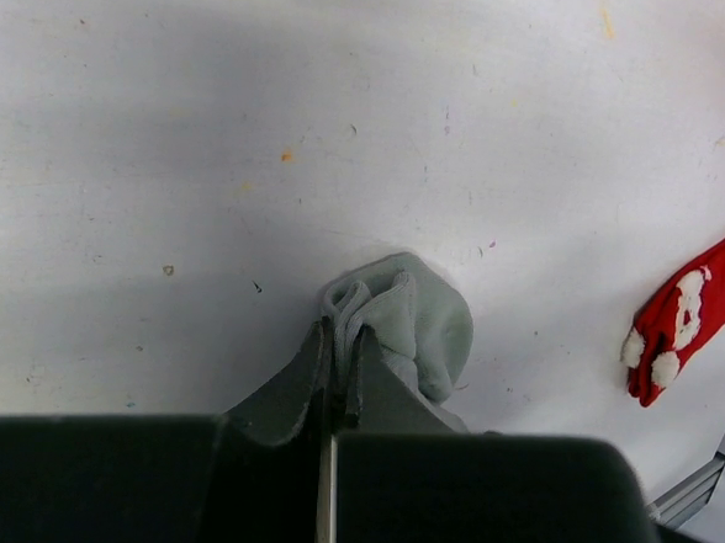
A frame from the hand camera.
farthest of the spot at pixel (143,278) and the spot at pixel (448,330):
the spot at pixel (448,330)
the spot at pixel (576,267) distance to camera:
23.5 centimetres
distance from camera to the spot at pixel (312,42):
12.6 centimetres
